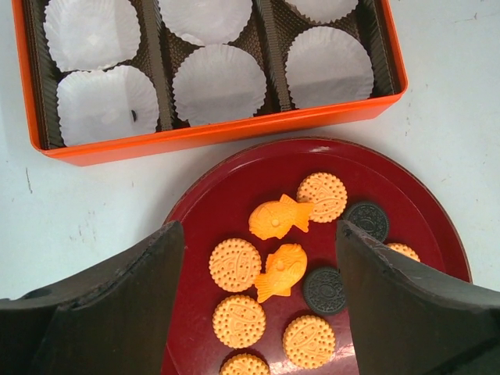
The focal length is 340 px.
Q1. To get the white paper liner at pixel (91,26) sliding toward the black disc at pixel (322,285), which side of it do I hit, right or left, camera view?
A1. left

Q2. Someone sees this photo reflected in a mirror. Which half, left or right, should they look at to find the white paper liner?
A2. right

Q3. Which side of the photo, top or bottom, should a crop start from so that the black disc disappears before the white paper liner?
A3. bottom

